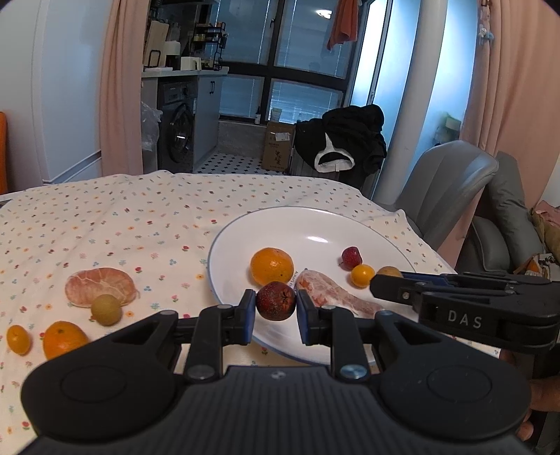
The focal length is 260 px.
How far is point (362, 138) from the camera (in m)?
1.038
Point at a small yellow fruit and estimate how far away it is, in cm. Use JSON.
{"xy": [362, 274], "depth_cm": 25.4}
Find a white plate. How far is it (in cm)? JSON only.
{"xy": [314, 236], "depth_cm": 30.5}
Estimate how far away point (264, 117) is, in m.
2.531
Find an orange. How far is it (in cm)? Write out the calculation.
Position in the image: (271, 264)
Edges: (250, 268), (293, 263)
Span in the image = √((293 − 250)² + (268 − 263)²) = 43 px
True span ≈ 3.8 cm
Distance = focal length × true span ÷ span in the image = 260 × 3.8 ÷ 43 = 23.0 cm
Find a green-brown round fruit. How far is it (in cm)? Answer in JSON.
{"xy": [105, 307], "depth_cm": 17.0}
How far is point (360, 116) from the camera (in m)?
1.094
